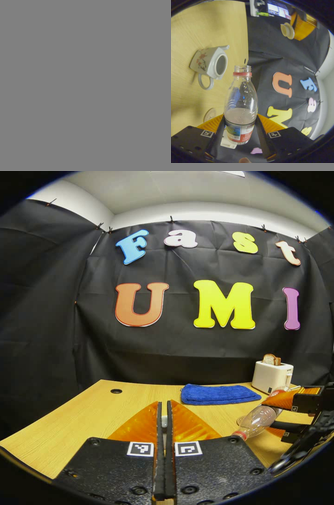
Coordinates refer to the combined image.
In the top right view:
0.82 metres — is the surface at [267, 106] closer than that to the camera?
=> yes
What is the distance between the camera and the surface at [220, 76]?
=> approximately 0.112 metres
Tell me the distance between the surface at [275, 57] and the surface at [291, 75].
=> approximately 0.397 metres
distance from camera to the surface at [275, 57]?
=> approximately 1.031 metres
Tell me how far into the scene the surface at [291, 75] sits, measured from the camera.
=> approximately 0.892 metres
